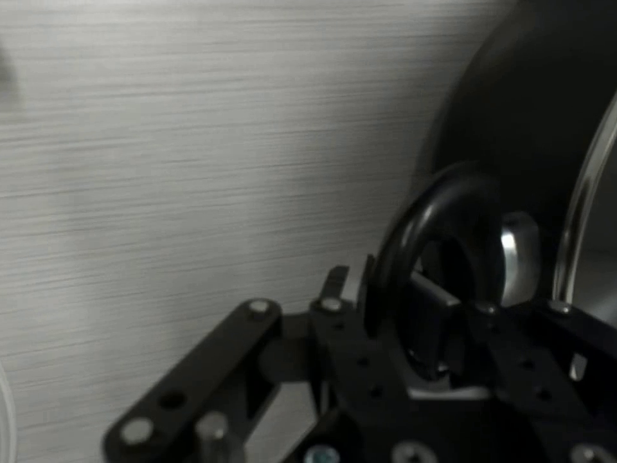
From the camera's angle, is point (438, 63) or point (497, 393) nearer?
point (497, 393)

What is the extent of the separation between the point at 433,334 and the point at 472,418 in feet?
0.164

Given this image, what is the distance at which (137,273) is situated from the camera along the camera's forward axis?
237 millimetres

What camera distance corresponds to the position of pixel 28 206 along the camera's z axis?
0.213m

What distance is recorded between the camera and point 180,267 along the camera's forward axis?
0.242 meters

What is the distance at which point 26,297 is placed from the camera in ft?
0.735

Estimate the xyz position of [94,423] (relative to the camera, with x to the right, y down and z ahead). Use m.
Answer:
(-0.118, 0.106, 0.254)

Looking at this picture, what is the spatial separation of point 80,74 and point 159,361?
0.150 meters

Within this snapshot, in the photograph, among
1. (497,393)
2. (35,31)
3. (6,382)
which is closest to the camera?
(497,393)

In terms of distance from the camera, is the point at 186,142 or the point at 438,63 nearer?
the point at 186,142

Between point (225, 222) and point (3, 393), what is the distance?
0.142 metres

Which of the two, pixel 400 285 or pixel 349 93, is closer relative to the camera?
pixel 400 285

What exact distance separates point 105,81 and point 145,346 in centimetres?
13.6

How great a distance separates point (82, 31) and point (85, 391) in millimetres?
180

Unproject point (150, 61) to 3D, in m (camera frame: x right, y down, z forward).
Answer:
(-0.072, -0.077, 0.211)

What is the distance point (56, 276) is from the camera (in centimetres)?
22.5

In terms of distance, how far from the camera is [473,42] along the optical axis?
252mm

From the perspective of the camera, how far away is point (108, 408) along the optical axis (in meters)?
0.254

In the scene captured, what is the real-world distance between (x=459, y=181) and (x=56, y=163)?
174 mm

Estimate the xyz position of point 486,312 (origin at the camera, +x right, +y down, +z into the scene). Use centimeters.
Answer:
(4.7, 2.1, 12.6)

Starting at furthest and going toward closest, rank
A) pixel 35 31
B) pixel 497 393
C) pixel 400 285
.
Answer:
1. pixel 35 31
2. pixel 400 285
3. pixel 497 393

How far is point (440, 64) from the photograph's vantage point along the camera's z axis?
250mm

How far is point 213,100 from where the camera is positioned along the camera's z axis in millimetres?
223
